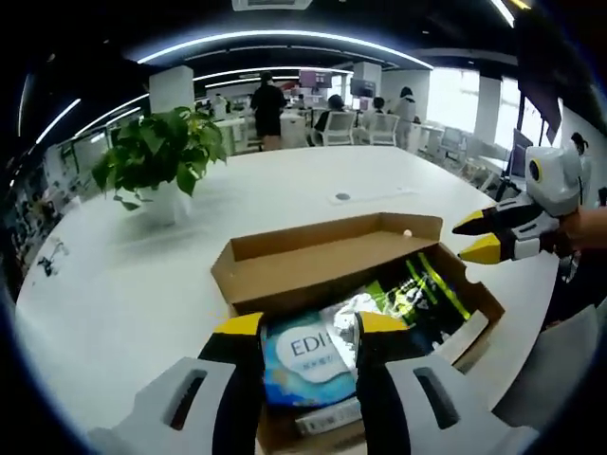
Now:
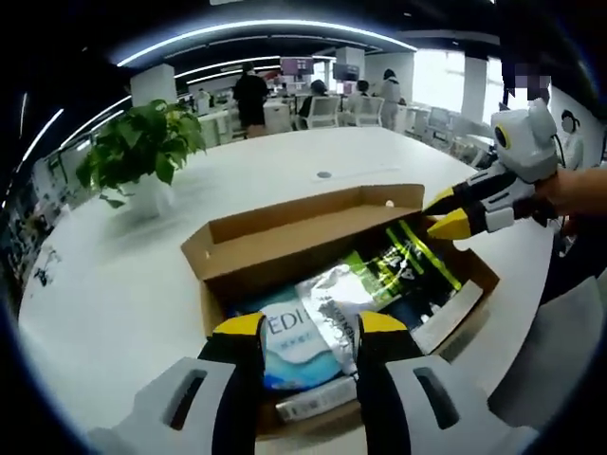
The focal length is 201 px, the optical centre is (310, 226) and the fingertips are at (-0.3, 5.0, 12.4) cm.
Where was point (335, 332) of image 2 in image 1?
[353, 355]
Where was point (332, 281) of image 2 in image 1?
[354, 308]
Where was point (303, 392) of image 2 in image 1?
[320, 409]
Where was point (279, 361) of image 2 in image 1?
[299, 380]
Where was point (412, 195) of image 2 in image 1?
[430, 226]
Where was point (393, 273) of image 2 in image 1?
[409, 303]
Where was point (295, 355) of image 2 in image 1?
[315, 376]
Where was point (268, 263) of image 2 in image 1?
[297, 290]
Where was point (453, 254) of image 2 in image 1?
[465, 286]
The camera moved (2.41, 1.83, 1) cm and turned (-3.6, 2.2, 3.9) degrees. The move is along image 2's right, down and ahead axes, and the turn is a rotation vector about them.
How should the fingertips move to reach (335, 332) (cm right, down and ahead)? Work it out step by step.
Same point in image 1: (353, 355)
Lens distortion: too large to triangulate
Estimated depth ~ 17.7 cm
Right of the camera ~ 2.4 cm
Down from the camera ~ 10.5 cm
Offset = (right, down, depth) - fingertips = (2.4, 10.5, 17.7) - (-0.3, 5.0, 12.4) = (2.7, 5.5, 5.3) cm
Would the fingertips close on that exact spot? no
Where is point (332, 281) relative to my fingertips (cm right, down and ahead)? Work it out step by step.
Same point in image 1: (354, 308)
Lens distortion: too large to triangulate
Estimated depth ~ 21.4 cm
Right of the camera ~ 2.4 cm
Down from the camera ~ 6.0 cm
Offset = (right, down, depth) - fingertips = (2.4, 6.0, 21.4) - (-0.3, 5.0, 12.4) = (2.7, 1.0, 9.0) cm
Would the fingertips close on that exact spot? no
